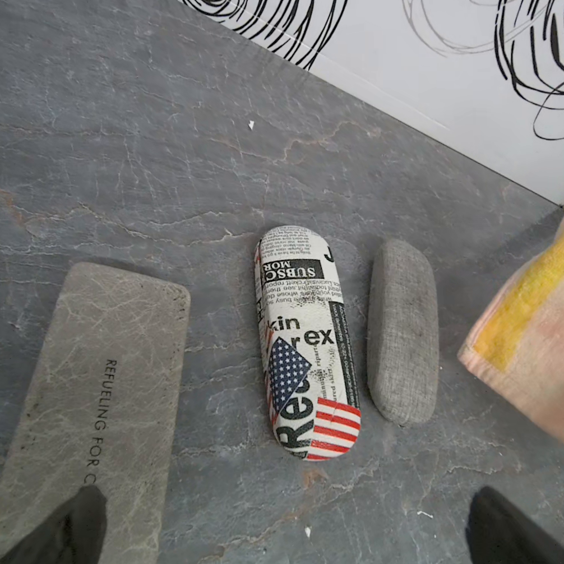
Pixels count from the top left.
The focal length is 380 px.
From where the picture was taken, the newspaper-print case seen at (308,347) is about 10 inches away.
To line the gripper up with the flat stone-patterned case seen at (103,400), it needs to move 4 inches to the left.
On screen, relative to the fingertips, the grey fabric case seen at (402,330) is higher.
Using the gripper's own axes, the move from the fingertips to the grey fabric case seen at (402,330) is 4 inches to the right, 3 inches down and 8 inches forward.
